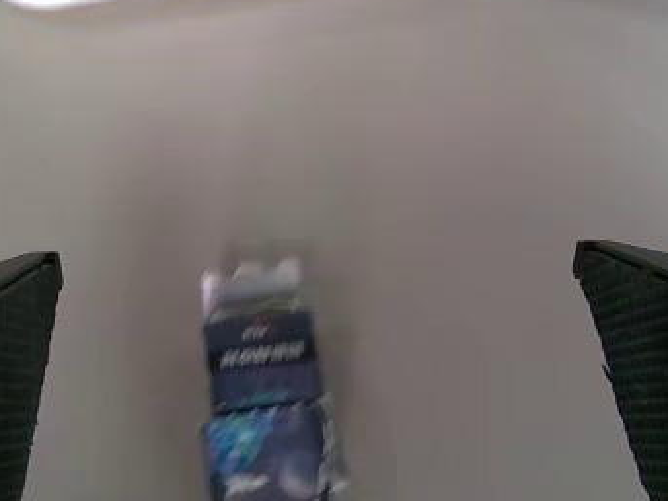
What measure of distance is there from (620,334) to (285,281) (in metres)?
0.10

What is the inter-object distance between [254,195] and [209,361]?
0.05 metres

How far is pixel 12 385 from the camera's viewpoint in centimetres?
8.2

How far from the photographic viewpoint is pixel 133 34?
0.698 ft

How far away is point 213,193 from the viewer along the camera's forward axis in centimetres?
20.2

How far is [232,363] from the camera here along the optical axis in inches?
6.48

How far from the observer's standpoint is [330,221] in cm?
20.4

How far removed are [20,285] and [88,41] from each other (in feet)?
0.47

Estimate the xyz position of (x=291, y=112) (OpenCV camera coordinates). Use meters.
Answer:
(-0.012, -0.039, 0.214)

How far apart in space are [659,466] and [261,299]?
108mm

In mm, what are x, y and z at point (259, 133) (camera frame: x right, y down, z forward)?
(-21, -32, 210)

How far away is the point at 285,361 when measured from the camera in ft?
0.55

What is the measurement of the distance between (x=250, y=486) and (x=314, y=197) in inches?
3.16

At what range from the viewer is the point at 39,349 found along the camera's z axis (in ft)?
0.30

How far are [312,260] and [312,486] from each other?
6.1 centimetres

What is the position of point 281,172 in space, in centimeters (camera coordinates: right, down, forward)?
(-1.4, -2.1, 20.7)

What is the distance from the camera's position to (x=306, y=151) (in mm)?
211

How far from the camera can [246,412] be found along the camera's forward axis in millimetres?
160
